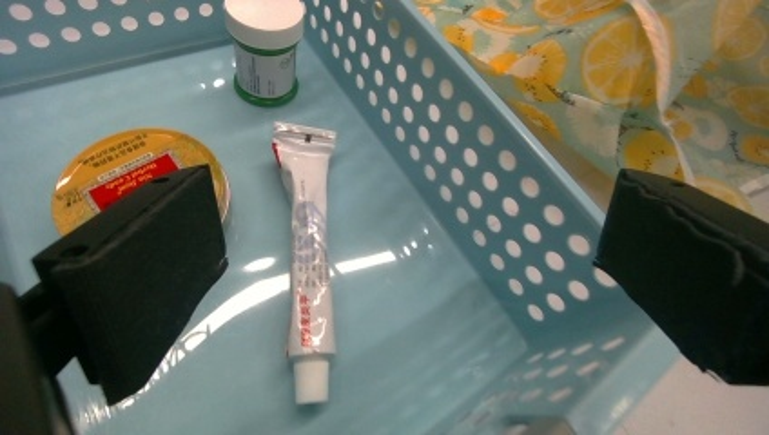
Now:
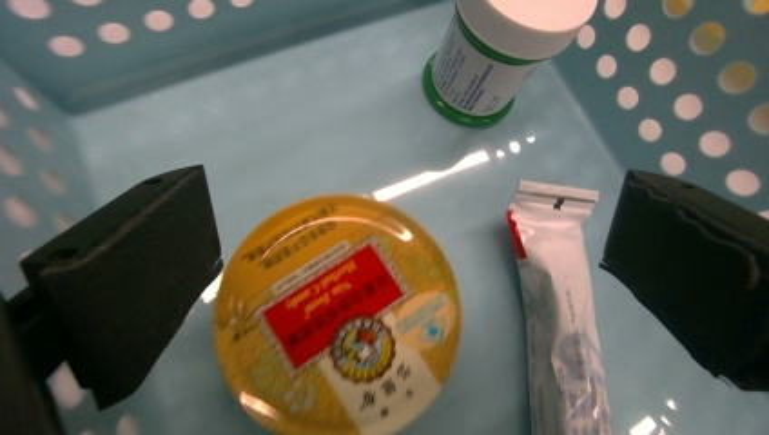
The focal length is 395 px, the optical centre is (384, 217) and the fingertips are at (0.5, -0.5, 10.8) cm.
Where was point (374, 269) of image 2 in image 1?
[168, 166]
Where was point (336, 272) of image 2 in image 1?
[142, 169]
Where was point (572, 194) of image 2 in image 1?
[316, 133]
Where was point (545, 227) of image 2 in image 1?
[298, 152]
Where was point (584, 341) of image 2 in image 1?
[310, 206]
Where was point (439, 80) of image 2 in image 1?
[238, 77]
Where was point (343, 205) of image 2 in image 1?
[152, 133]
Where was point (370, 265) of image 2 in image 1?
[166, 165]
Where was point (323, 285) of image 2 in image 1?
[133, 176]
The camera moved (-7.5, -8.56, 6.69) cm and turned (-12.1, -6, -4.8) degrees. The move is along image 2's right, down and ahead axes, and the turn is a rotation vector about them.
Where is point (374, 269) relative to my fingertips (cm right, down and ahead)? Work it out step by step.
Match in image 1: (168, 166)
Lens distortion: small
Corrected for the turn = (168, 166) rotated by (12.1, 6, 4.8) degrees = (217, 66)
Shift in y = 66 - 269 = -203 px
Pixels from centre = 66 - 217 = -151 px
Depth = (focal length × move down - pixels from centre × move ahead) / shift = (395 × (-8.56) - (-151) × 6.69) / (-203) = (-3381.2 - (-1010.19)) / (-203) = -2371.01 / (-203) = 11.7 cm
Right of the camera = (x - centre x) × depth / focal length = (374 - 384) × 11.7 / 395 = -0.3 cm
Down from the camera = (y - centre y) × depth / focal length = (269 - 217) × 11.7 / 395 = 1.5 cm
From the fingertips = (right, down, depth) - fingertips = (-0.3, 1.5, 11.7) - (0.5, -0.5, 10.8) = (-0.8, 2.0, 0.9) cm
Between the fingers? no
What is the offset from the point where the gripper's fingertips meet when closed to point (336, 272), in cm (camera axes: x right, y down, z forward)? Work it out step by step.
Match in image 1: (142, 169)
Lens distortion: small
Corrected for the turn = (142, 169) rotated by (12.1, 6, 4.8) degrees = (193, 67)
Shift in y = 67 - 272 = -205 px
Pixels from centre = 67 - 217 = -150 px
Depth = (focal length × move down - pixels from centre × move ahead) / shift = (395 × (-8.56) - (-150) × 6.69) / (-205) = (-3381.2 - (-1003.5)) / (-205) = -2377.7 / (-205) = 11.6 cm
Right of the camera = (x - centre x) × depth / focal length = (336 - 384) × 11.6 / 395 = -1.4 cm
Down from the camera = (y - centre y) × depth / focal length = (272 - 217) × 11.6 / 395 = 1.6 cm
From the fingertips = (right, down, depth) - fingertips = (-1.4, 1.6, 11.6) - (0.5, -0.5, 10.8) = (-1.9, 2.1, 0.8) cm
Between the fingers? no
